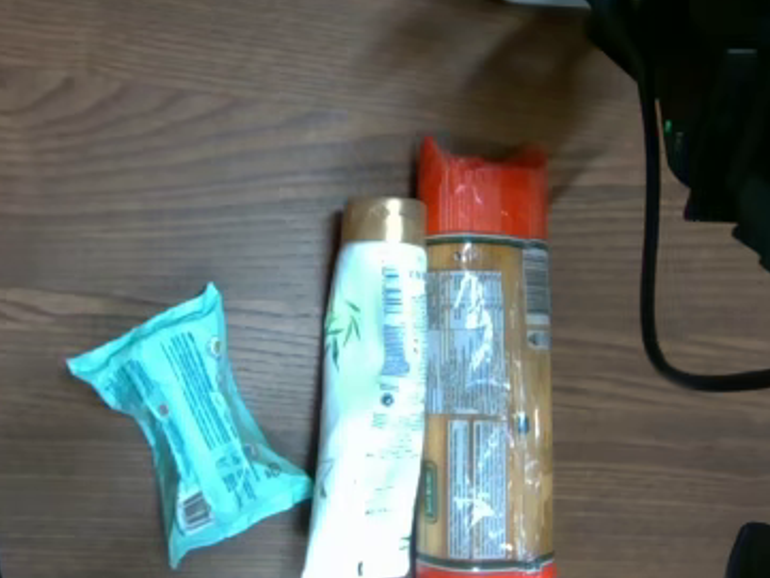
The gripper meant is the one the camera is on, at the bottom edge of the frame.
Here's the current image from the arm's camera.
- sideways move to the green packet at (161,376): left: 10 cm
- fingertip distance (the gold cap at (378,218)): 29 cm
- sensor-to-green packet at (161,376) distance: 35 cm
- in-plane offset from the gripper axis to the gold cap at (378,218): right: 2 cm; down: 5 cm
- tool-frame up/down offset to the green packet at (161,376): down: 11 cm
